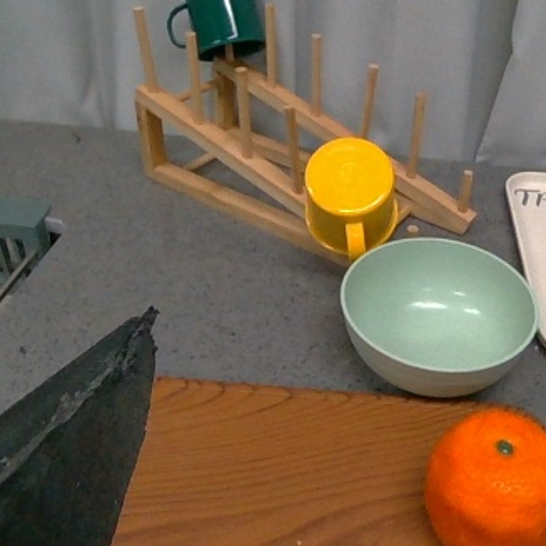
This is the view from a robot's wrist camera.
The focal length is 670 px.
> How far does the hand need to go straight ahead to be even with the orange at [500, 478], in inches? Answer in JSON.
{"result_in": 5.5}
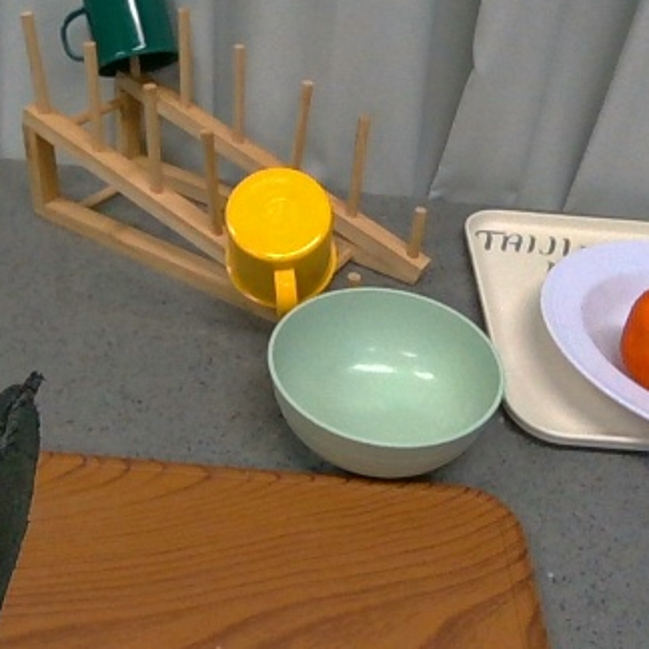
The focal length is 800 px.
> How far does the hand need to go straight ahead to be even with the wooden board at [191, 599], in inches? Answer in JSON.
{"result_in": 6.9}
